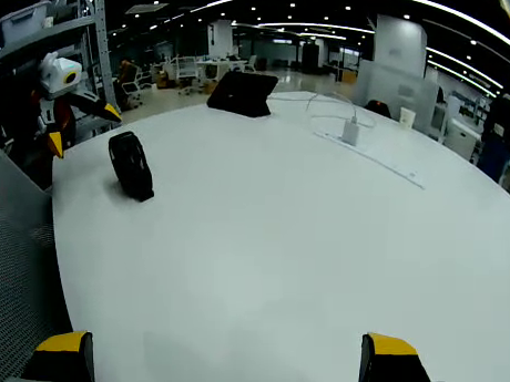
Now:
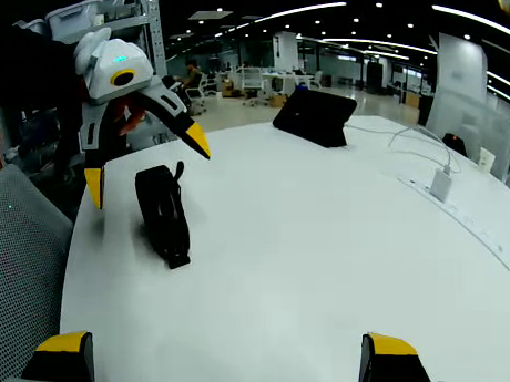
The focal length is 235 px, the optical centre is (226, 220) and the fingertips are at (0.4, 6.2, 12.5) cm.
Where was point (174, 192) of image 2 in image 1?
[139, 148]
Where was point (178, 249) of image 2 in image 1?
[145, 190]
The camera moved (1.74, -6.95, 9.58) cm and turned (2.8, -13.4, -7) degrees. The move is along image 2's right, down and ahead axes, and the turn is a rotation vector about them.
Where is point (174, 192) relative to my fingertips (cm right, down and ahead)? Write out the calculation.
Match in image 1: (139, 148)
Lens distortion: too large to triangulate
Estimated depth ≈ 25.6 cm
Right of the camera = (x - centre x) * depth / focal length = (174 - 226) * 25.6 / 235 = -5.7 cm
Down from the camera = (y - centre y) * depth / focal length = (192 - 220) * 25.6 / 235 = -3.1 cm
Offset = (right, down, depth) - fingertips = (-5.7, -3.1, 25.6) - (0.4, 6.2, 12.5) = (-6.1, -9.3, 13.1) cm
Between the fingers? no
